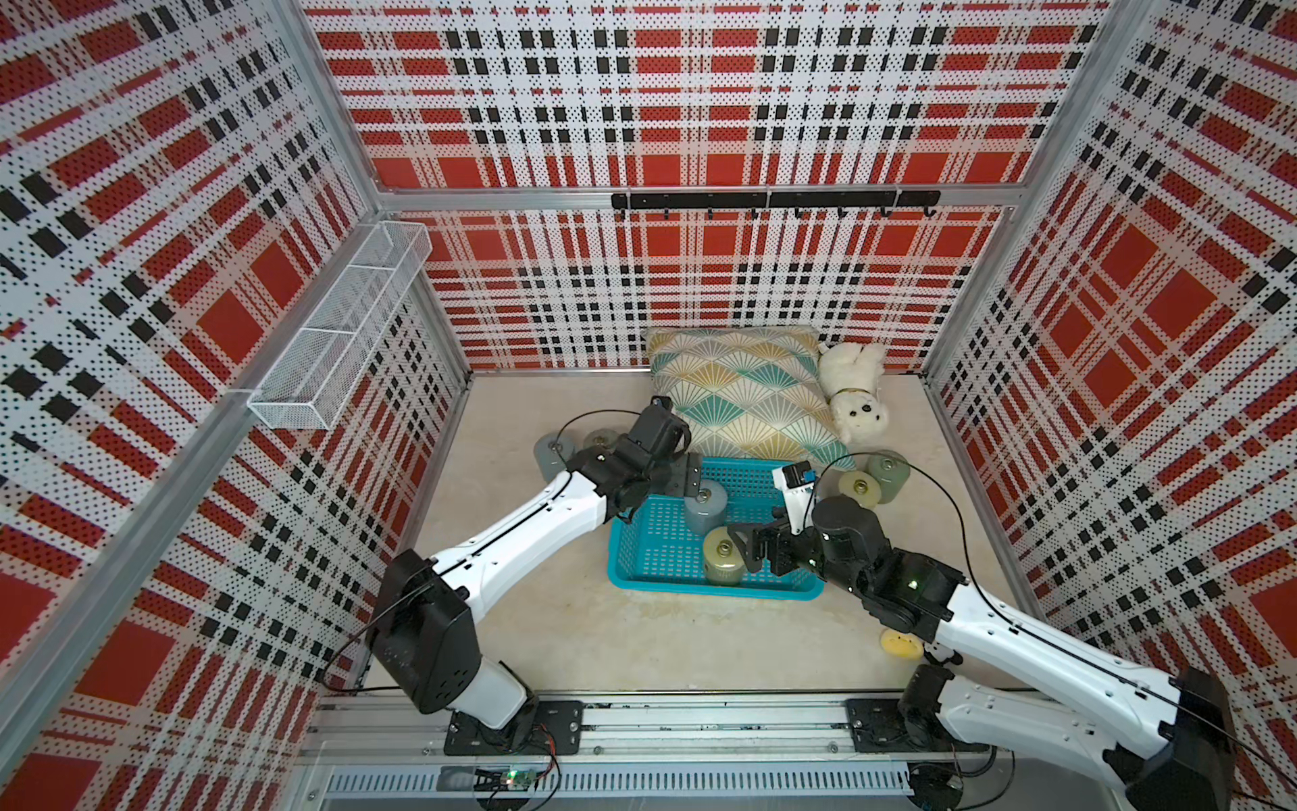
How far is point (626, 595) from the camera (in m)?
0.884
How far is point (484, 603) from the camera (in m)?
0.452
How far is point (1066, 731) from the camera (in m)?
0.512
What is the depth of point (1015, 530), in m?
0.987
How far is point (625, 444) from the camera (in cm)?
63.1
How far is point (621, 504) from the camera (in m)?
0.578
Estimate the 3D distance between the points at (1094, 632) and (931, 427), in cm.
48.5
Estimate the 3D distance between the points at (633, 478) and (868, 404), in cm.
65.7
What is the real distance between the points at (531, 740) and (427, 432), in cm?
69.5
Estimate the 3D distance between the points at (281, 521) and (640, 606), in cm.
55.9
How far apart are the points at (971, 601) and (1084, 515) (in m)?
0.476
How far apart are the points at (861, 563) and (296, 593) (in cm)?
79.7
